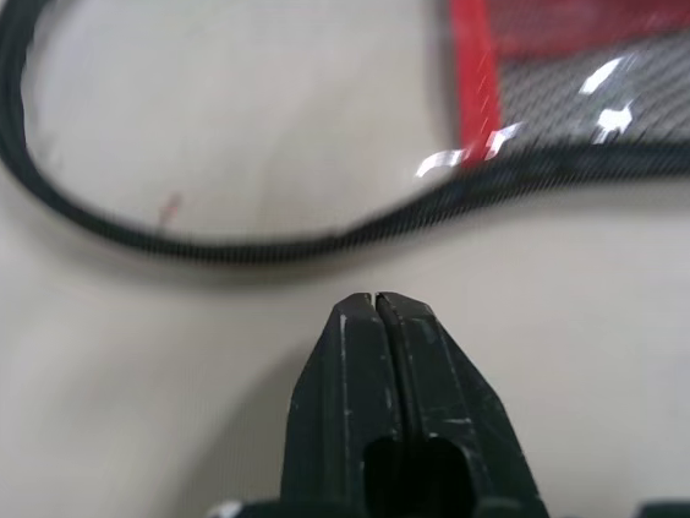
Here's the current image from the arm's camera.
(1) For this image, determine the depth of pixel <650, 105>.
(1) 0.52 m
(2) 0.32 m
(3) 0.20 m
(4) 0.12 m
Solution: 4
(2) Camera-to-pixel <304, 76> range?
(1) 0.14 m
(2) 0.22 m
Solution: 1
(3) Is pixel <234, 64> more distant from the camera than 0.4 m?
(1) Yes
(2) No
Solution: 2
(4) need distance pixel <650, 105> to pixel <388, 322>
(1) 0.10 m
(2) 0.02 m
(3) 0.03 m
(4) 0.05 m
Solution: 1
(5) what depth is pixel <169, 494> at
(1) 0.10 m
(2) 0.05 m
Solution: 1
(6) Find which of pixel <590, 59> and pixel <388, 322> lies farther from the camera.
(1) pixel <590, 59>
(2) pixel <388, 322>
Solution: 1
